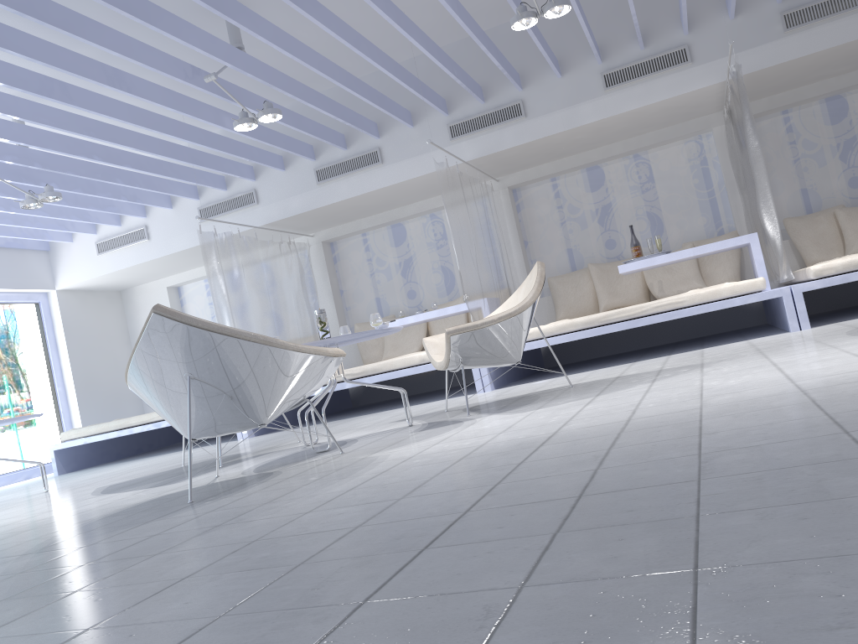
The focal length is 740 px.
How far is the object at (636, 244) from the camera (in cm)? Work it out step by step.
Edge pixels: (631, 224), (638, 258)
Actual size ≈ 28.3 cm
Size in the image = √((638 - 631)² + (258 - 224)²) = 35 px
Depth = focal length × actual size / size in the image = 740 × 28.3 / 35 = 598.3 cm
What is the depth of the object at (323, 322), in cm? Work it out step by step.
Edge pixels: (319, 308), (325, 338)
Actual size ≈ 16.5 cm
Size in the image = √((325 - 319)² + (338 - 308)²) = 31 px
Depth = focal length × actual size / size in the image = 740 × 16.5 / 31 = 393.9 cm
